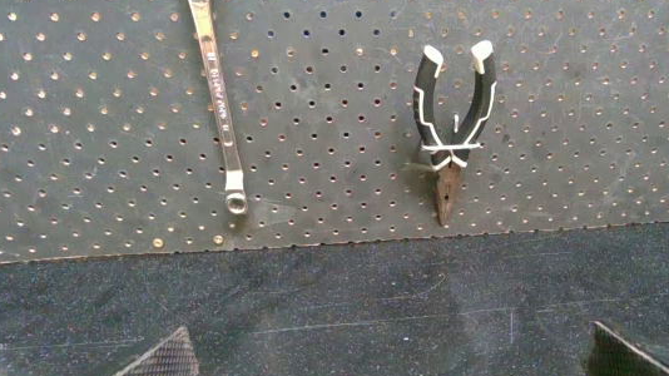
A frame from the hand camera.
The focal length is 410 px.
Horizontal alignment with the wrench at (214, 87) requires moving which way, left or right? Answer in a sentence. -> In this image, the wrench at (214, 87) sits on the gripper's left.
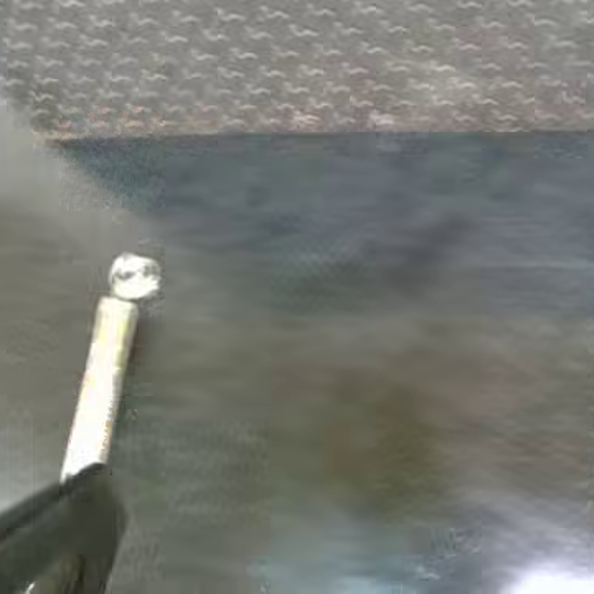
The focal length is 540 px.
Horizontal alignment with the silver wrench at (101, 391) requires moving which way, left or right? Answer in a sentence. -> In this image, the silver wrench at (101, 391) sits on the gripper's left.
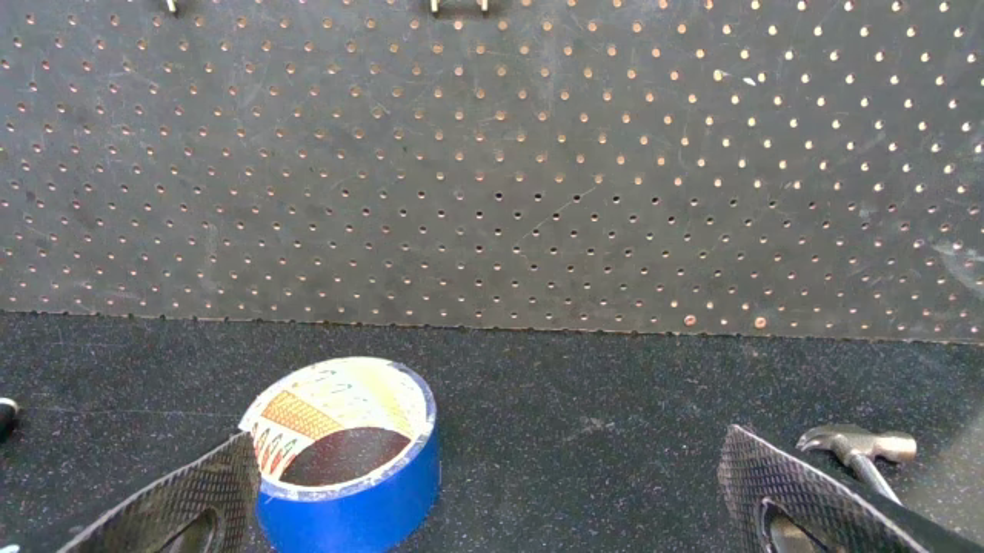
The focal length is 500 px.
Horizontal alignment with the tape roll at (342, 452) requires moving which way, left or right? Answer in a sentence. -> In this image, the tape roll at (342, 452) sits on the gripper's left.
